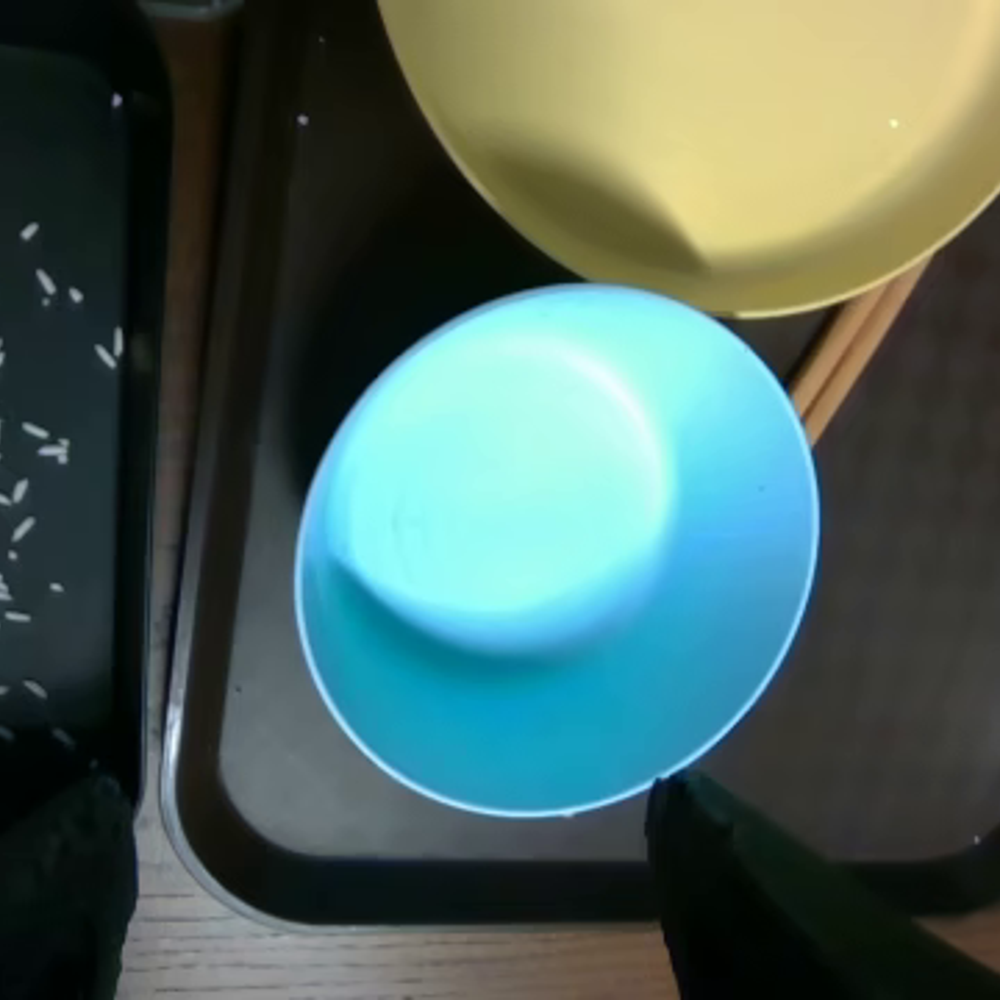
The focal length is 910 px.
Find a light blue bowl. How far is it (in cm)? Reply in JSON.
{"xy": [559, 537], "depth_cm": 24.2}
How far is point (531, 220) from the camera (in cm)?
20.9
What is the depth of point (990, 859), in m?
0.300
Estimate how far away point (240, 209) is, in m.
0.206
